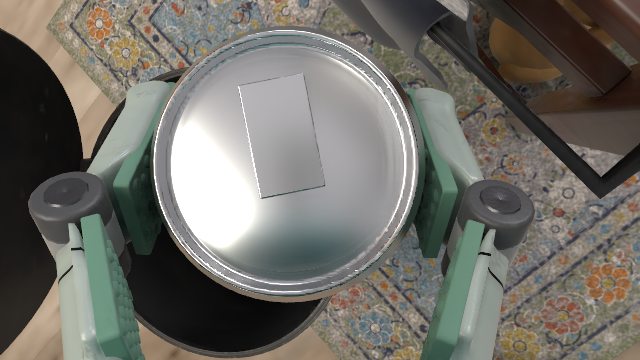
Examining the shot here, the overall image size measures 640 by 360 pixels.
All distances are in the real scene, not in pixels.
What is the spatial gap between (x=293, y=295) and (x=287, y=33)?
0.05 m

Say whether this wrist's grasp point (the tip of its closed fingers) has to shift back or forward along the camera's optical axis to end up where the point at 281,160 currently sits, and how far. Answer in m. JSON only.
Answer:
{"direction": "back", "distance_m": 0.038}

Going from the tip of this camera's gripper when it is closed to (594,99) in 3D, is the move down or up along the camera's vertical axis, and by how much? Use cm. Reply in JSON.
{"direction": "up", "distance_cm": 4.5}

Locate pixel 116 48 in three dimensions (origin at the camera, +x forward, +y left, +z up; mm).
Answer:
(1264, 546, 353)

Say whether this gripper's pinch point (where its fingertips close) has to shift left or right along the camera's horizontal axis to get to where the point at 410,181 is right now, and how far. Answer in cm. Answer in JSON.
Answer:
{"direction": "right", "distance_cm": 2.7}

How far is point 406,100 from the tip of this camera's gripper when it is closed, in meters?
0.04

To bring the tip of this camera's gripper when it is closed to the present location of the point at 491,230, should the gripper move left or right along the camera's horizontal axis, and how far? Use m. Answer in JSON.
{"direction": "right", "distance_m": 0.043}

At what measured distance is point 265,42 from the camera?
0.10 meters

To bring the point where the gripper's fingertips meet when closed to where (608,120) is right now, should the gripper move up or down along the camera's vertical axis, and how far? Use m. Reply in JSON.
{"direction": "up", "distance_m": 0.026}

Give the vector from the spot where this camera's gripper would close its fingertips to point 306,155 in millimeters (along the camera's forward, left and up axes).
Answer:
(-38, -5, -6)

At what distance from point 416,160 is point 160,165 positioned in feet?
0.17

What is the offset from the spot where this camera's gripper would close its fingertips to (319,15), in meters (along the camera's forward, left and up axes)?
(0.957, -0.007, 0.370)

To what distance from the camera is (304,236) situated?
9.9 cm

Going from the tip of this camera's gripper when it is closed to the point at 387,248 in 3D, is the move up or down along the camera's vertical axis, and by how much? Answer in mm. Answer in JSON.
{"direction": "down", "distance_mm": 26}

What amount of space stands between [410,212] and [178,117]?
0.05 m

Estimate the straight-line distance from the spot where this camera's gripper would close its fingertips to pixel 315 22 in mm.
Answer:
1025

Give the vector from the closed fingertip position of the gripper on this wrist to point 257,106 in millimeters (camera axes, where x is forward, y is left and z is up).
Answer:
(-39, 5, 4)

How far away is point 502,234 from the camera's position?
0.10m

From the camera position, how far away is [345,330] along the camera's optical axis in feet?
3.83

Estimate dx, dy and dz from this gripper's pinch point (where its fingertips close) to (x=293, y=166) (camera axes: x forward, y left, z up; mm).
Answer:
(-38, -3, -9)
